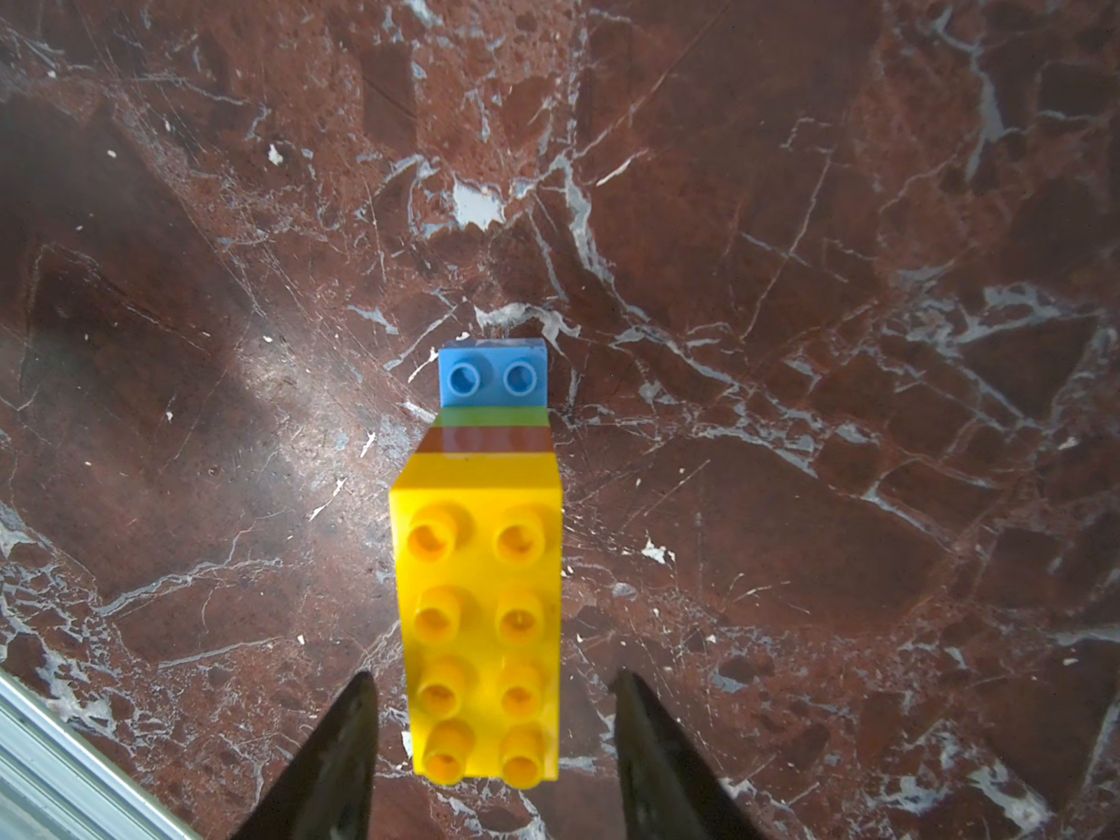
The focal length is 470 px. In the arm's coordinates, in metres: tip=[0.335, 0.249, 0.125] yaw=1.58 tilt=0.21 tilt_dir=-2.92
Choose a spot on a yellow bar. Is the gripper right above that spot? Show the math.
Yellow bar: at (481, 603)
Going straight down, the gripper lands at: (495, 693)
Offset right in the picture ≈ -0.002 m
Offset up in the picture ≈ 0.020 m
Picture right, in the arm's axes = (cos(yaw), sin(yaw)) = (cos(1.58), sin(1.58)) = (-0.009, 1.000)
Picture up, in the arm's axes = (-sin(yaw), cos(yaw)) = (-1.000, -0.009)
Move = offset right × picture right + offset up × picture up = -0.002 × (-0.009, 1.000) + 0.020 × (-1.000, -0.009) = (-0.020, -0.002) m
Target = tip + move = (0.335, 0.249) + (-0.020, -0.002) = (0.315, 0.247) m
Length of the move = √((-0.020)² + (-0.002)²) = 0.02010 m
Lined up (within 0.02 m)? 0.02010 ≥ 0.02, so no
